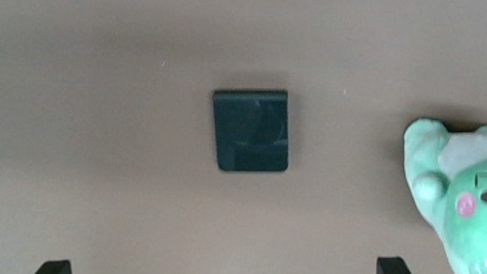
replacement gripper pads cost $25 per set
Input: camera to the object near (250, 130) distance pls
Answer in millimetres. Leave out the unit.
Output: 494
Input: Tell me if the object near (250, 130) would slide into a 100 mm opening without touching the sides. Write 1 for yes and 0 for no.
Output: 1
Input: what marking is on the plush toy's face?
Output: It has a round pink cheek patch.
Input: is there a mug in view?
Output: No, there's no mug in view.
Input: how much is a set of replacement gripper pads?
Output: A set costs $25.
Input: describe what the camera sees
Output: A dark, roughly square object sits on a plain beige-gray surface, with a mint green plush toy partly in view at the right edge and dark gripper tips at the bottom corners.
